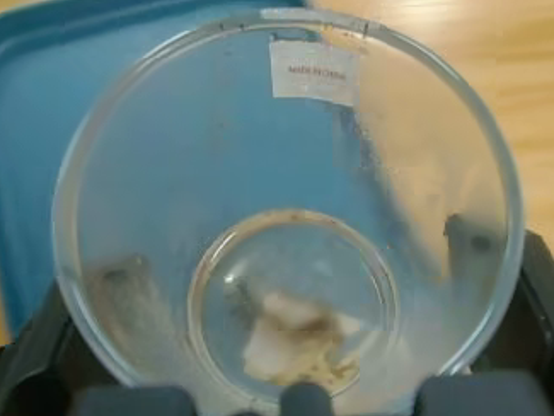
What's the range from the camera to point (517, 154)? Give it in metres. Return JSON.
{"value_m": 0.250}

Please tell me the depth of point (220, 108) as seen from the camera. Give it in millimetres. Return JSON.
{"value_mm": 108}

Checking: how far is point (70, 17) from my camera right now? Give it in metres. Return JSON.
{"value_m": 0.263}

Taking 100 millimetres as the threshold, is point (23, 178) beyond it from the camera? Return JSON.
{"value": true}

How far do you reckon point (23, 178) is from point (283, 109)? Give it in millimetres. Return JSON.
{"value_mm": 172}

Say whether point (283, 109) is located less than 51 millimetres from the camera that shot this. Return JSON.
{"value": false}

